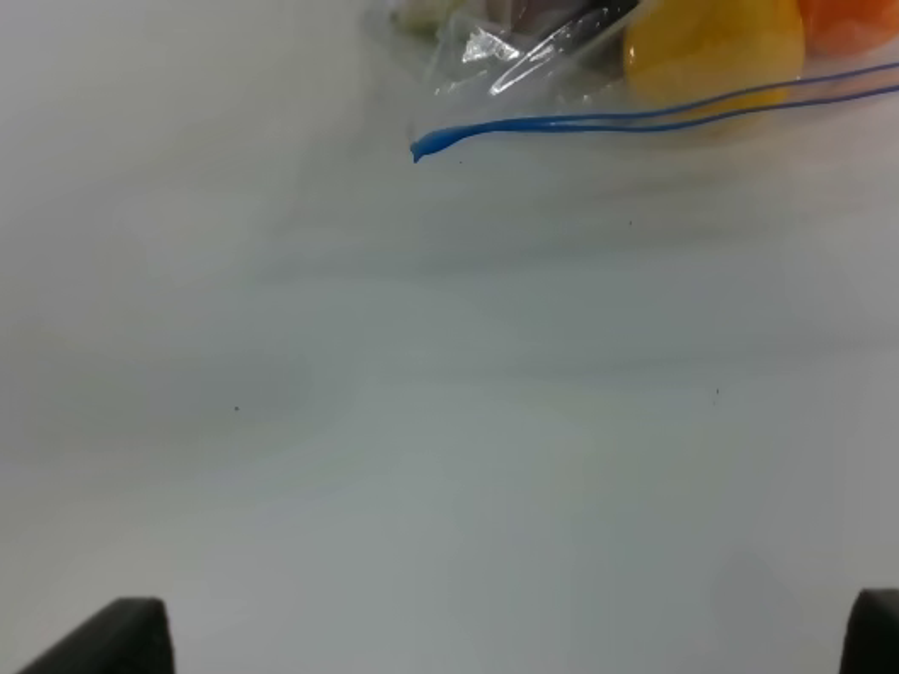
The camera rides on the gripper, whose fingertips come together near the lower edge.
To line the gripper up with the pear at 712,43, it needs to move 10.0cm right.
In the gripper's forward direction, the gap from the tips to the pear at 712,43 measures 38.2cm.
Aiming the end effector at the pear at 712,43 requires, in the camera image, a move up.
